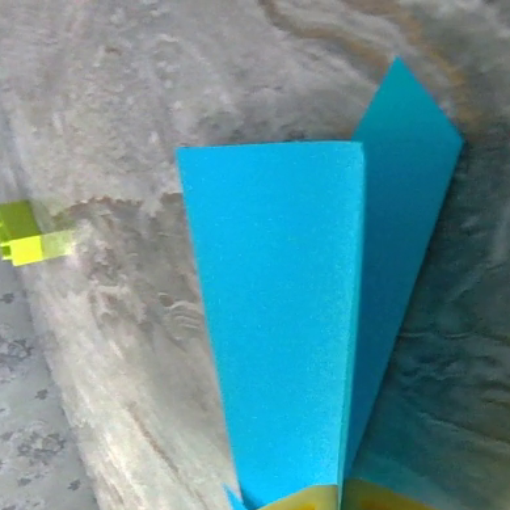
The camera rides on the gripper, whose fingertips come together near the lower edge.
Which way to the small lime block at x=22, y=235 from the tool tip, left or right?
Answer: left
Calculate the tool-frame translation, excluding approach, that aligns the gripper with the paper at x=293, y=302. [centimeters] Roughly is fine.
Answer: left: 1 and up: 3
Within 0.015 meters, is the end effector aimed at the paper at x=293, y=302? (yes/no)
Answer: No
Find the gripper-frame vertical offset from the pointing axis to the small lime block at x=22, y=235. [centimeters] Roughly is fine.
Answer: down: 3
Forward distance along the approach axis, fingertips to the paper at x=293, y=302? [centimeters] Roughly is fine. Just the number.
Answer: 3
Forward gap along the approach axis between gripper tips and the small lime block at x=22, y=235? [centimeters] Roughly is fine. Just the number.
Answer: 27
